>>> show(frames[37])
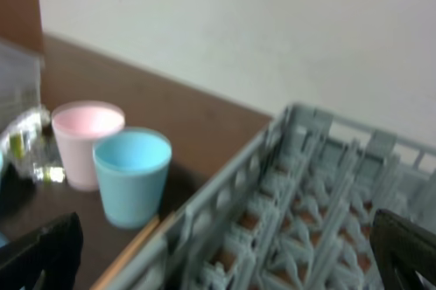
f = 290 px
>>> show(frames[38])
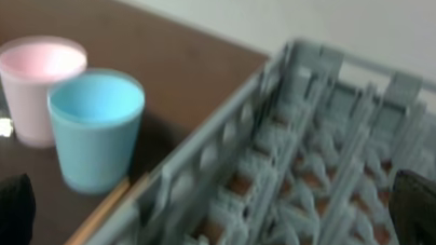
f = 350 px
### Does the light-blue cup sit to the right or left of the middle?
left

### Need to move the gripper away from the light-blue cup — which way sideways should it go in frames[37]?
right

